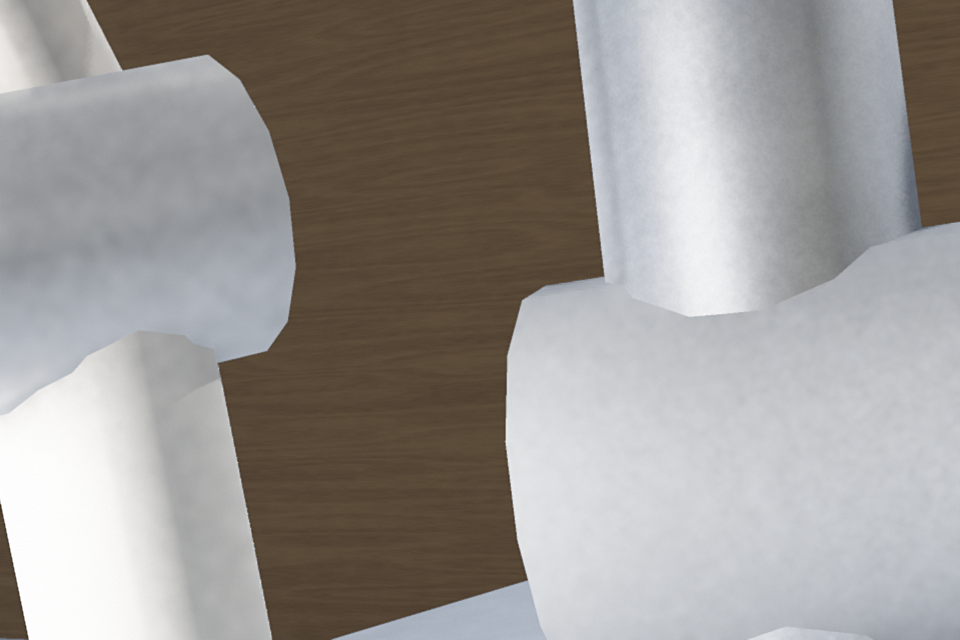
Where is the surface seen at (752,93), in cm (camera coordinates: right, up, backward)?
(6.2, 5.2, -65.6)

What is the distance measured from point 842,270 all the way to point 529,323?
2.93 inches

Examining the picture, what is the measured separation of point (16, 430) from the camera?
484 mm

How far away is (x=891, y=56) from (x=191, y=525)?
25.9 centimetres

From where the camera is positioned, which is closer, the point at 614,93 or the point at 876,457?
the point at 876,457

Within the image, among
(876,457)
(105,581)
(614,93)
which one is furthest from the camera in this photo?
(614,93)

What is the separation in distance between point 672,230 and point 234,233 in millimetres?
196

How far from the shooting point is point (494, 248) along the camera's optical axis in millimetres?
4809

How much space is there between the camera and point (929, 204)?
4.207m

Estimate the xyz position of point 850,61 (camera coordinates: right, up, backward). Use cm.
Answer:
(8.6, 6.0, -66.4)

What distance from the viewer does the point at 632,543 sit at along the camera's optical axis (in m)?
0.644

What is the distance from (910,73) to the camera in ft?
13.721

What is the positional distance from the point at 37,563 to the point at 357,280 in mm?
4561

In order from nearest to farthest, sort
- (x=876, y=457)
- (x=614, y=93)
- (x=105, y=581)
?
(x=105, y=581)
(x=876, y=457)
(x=614, y=93)

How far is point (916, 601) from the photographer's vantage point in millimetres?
637

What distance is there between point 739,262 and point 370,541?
4535mm

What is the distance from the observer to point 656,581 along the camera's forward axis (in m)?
0.646

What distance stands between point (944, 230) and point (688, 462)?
83mm

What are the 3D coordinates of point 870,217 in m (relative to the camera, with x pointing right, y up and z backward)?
(0.089, 0.023, -0.659)

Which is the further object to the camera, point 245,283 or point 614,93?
point 614,93

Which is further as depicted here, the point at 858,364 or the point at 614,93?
the point at 614,93

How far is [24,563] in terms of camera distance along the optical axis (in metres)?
0.492

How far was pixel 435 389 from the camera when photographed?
4971 mm
